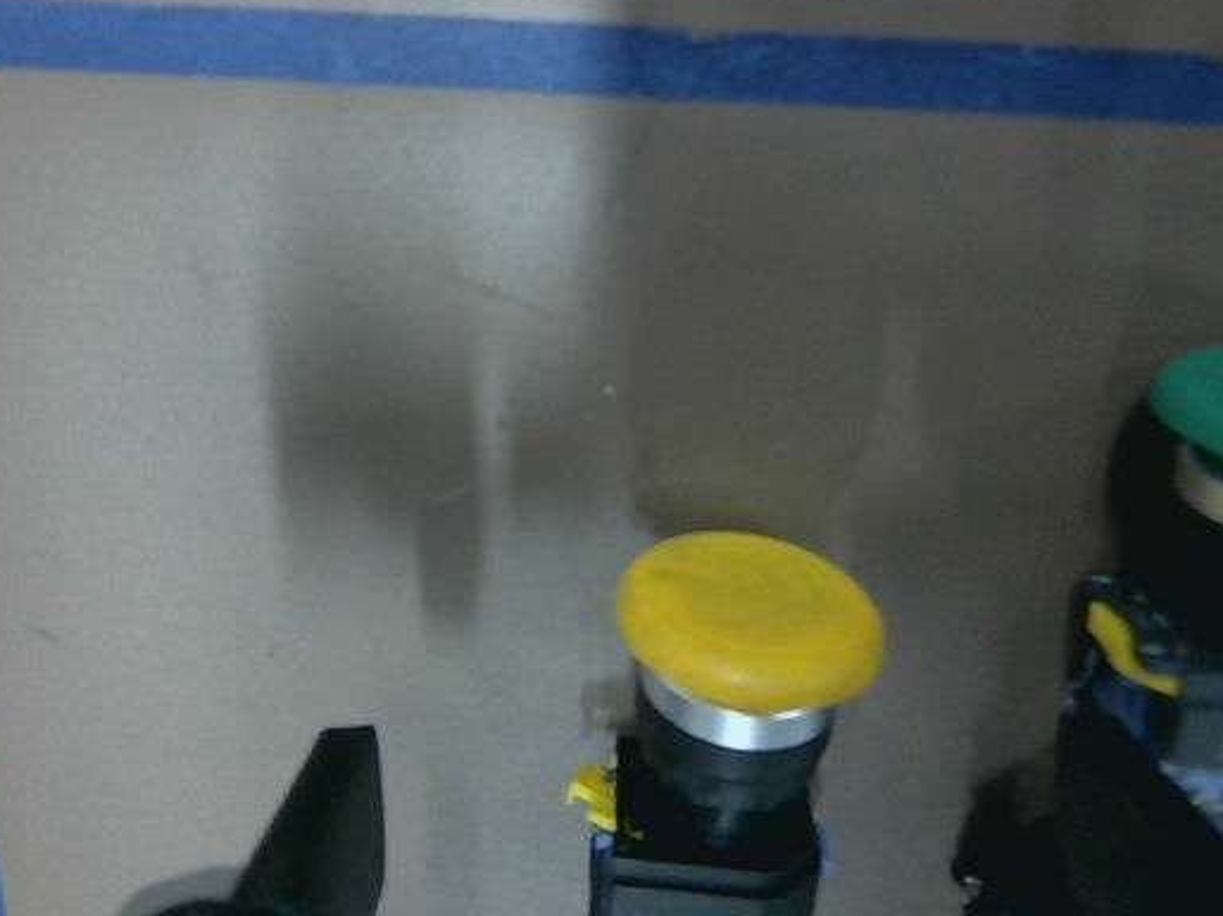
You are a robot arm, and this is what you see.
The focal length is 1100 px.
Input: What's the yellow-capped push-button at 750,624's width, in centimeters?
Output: Roughly 3.8 centimeters.
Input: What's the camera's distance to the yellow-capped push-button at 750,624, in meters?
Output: Roughly 0.153 meters from the viewpoint.
